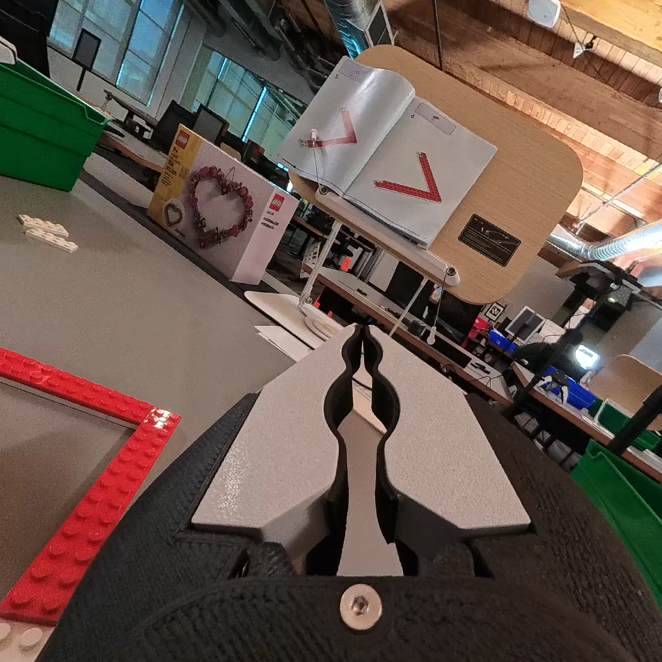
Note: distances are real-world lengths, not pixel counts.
Checking: how far is pixel (x=64, y=524) from pixel (x=99, y=535)? Tell me briefly. Around 1.3 cm, point to point.
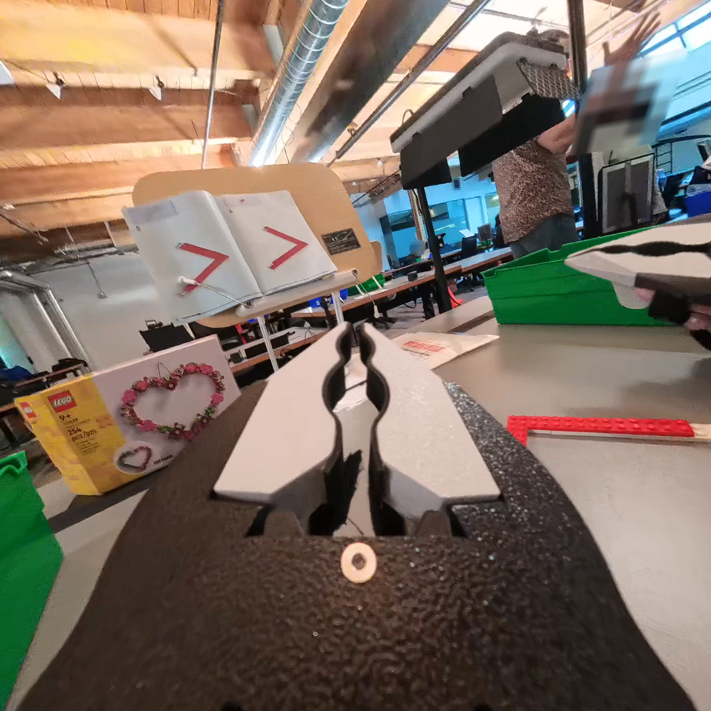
Checking: how far is pixel (x=337, y=99) from pixel (x=629, y=210)? Tell me briefly. Around 299.9 cm, point to point.
